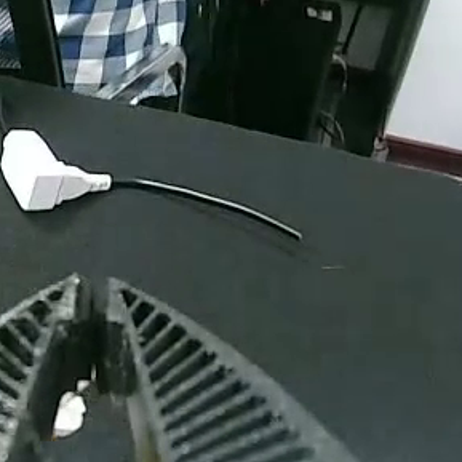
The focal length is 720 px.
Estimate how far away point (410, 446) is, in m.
0.299
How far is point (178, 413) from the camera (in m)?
0.094
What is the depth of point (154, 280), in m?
0.363
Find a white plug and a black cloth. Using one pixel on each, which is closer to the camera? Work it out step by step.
White plug: at (40, 181), depth ≈ 40.2 cm
Black cloth: at (403, 323), depth ≈ 35.2 cm
Comparison: 35.2 < 40.2
Closer to the camera: black cloth
